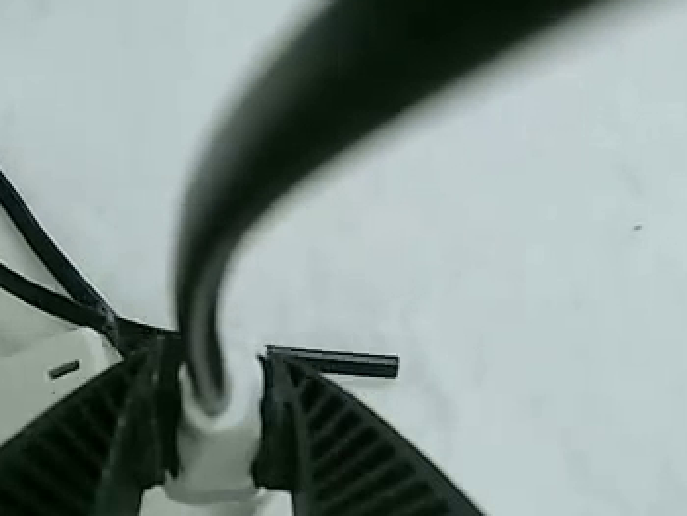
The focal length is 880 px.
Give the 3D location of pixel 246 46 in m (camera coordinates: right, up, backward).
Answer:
(-0.026, 0.056, -0.234)

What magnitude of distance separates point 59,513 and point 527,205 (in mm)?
139

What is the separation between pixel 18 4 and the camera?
24.9cm

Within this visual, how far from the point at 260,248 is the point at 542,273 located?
6.4 cm

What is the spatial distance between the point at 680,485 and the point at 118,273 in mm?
129

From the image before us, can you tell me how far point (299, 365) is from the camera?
5.15 inches

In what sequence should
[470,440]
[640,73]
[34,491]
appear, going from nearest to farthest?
[34,491] → [470,440] → [640,73]

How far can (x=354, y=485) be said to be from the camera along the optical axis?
104mm

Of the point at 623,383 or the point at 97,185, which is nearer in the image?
the point at 623,383

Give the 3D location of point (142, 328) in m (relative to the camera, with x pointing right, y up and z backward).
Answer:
(-0.045, -0.016, -0.196)

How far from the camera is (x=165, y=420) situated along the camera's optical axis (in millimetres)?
123

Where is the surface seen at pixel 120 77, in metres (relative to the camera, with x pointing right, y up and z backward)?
(-0.060, 0.049, -0.234)

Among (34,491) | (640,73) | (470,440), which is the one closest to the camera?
(34,491)

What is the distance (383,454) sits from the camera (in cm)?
11.0

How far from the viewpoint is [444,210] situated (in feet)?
0.682

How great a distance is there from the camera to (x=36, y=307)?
19.8 centimetres

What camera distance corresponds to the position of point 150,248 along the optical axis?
21.1 centimetres

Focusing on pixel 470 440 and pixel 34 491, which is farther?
pixel 470 440

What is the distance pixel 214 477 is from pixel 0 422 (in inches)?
3.30

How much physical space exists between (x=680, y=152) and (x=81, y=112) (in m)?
0.147

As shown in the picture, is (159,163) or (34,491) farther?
(159,163)

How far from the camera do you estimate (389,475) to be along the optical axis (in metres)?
0.105

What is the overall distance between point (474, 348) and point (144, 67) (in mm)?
115
